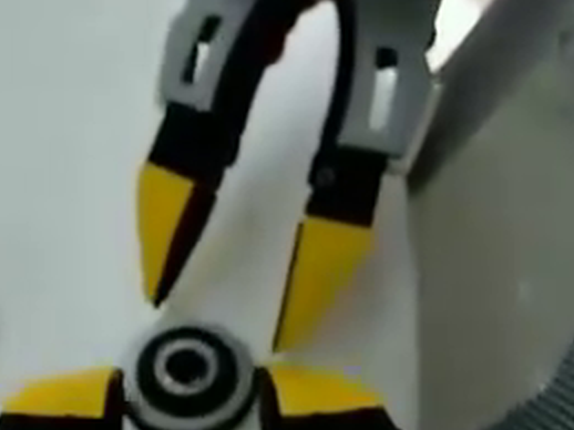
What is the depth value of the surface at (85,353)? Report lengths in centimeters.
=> about 15.3 cm
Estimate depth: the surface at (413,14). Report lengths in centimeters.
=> about 13.7 cm
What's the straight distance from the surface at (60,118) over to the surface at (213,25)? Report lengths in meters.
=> about 0.127 m
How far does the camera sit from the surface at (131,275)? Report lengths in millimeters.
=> about 178 mm
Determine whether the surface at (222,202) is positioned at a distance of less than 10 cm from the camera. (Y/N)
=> N
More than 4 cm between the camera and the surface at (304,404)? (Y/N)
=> Y
